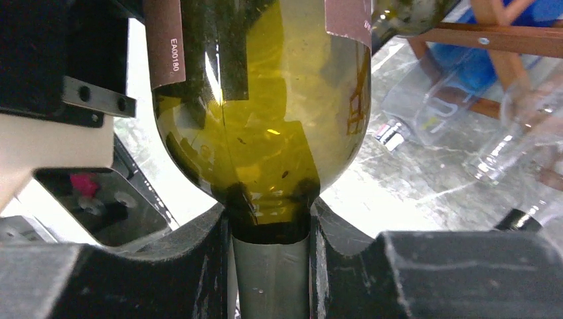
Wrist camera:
Estimate the camera's range to the point at x=321, y=47.
(A) 7.7 centimeters
(B) 13.0 centimeters
Answer:
A
Distance of the point at x=54, y=135 from the lens?
(A) 4.2 centimeters
(B) 10.6 centimeters
(C) 6.7 centimeters
Answer:
B
So which is further, the point at x=230, y=24 or the point at x=122, y=31?
(A) the point at x=122, y=31
(B) the point at x=230, y=24
Answer:
A
Less than 54 centimeters between the lens and the point at x=488, y=132?
(A) No
(B) Yes
Answer:
B
